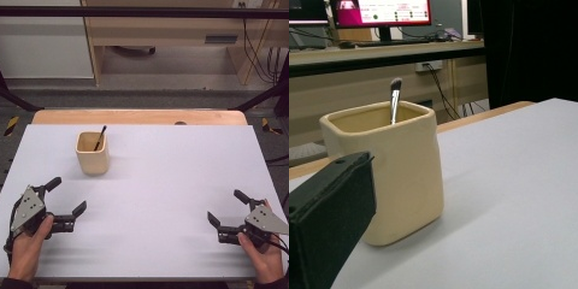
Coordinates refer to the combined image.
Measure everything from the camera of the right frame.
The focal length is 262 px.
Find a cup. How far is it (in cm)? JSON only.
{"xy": [388, 168], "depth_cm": 20.5}
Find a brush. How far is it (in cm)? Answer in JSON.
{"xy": [395, 100], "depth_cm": 26.4}
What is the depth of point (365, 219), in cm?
8.3
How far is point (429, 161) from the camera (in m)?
0.230
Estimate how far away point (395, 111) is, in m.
0.261
